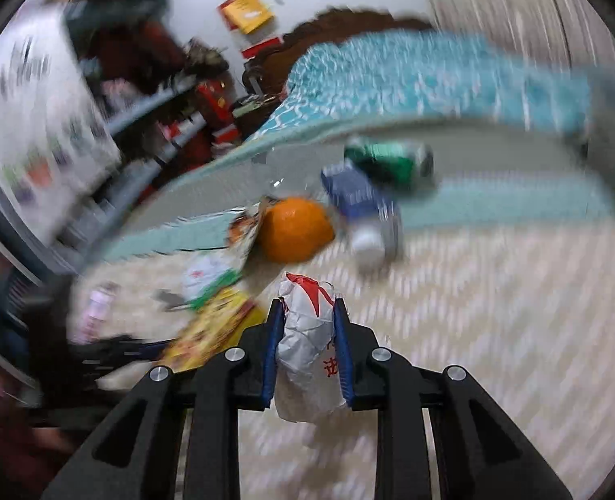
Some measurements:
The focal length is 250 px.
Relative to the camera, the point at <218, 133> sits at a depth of 188.6 centimetres.
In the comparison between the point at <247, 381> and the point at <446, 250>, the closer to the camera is the point at <247, 381>.
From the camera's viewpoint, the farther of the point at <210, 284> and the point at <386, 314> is the point at <210, 284>.
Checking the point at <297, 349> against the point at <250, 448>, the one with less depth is the point at <297, 349>.
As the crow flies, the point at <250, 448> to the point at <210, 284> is 19.1 centimetres.
